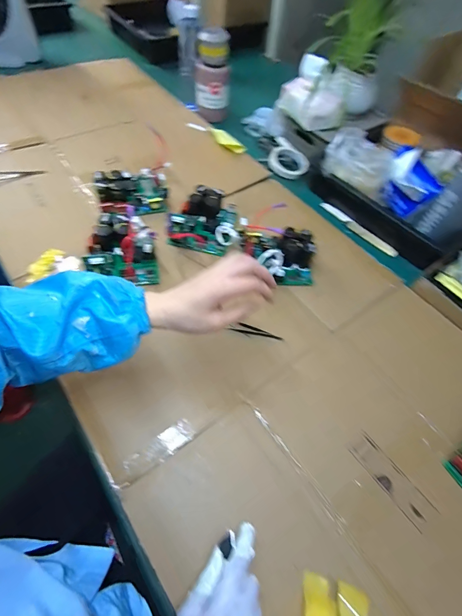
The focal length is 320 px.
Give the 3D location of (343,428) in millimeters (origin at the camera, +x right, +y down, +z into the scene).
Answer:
(166, 178, 466)

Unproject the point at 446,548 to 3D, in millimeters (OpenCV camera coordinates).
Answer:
(264, 295, 388)

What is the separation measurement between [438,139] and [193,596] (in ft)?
3.54

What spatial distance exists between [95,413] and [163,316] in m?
0.22

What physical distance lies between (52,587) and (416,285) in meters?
0.68

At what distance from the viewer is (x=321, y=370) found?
51.3 centimetres

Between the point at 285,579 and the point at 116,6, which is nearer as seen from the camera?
the point at 285,579

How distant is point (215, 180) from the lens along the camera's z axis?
0.81 metres

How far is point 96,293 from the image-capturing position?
335mm

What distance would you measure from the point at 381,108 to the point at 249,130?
359mm

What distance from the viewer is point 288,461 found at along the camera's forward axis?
1.428 feet

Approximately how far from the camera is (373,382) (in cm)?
50.2

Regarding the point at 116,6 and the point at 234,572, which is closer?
the point at 234,572

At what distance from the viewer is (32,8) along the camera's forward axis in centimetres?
114.6

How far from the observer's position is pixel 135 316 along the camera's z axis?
1.115 feet

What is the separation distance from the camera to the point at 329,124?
0.79 metres

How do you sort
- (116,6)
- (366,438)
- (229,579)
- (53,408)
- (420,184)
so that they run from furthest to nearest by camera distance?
(116,6), (53,408), (420,184), (366,438), (229,579)

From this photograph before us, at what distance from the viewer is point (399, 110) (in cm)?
83.4

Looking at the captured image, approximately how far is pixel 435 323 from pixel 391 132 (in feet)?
1.62

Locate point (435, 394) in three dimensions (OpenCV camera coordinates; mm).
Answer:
(321, 136, 498)

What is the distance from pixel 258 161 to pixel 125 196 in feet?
1.24

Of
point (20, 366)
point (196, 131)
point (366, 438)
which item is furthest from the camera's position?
point (196, 131)

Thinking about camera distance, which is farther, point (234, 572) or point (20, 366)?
point (20, 366)
